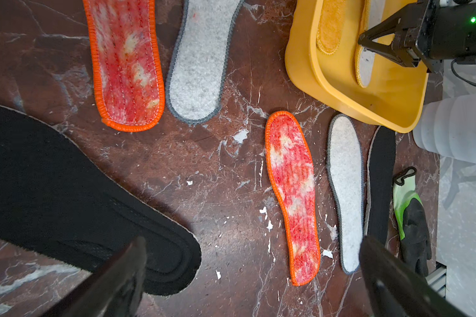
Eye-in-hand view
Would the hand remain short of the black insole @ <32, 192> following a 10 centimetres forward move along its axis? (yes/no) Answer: No.
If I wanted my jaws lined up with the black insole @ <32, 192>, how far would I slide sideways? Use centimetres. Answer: Roughly 17.4 centimetres to the left for the black insole @ <32, 192>.
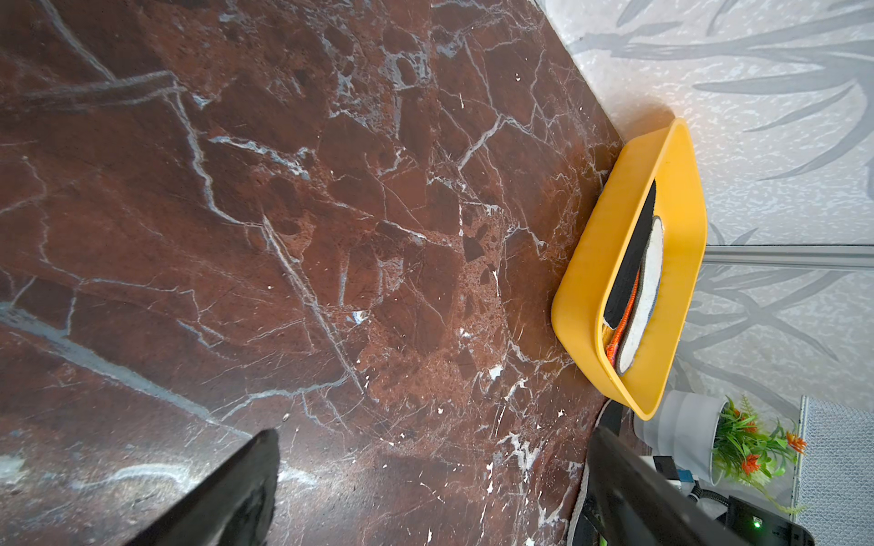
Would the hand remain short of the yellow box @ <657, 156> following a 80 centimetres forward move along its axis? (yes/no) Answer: No.
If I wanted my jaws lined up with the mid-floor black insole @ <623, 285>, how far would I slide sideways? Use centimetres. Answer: Roughly 25.5 centimetres to the right for the mid-floor black insole @ <623, 285>.
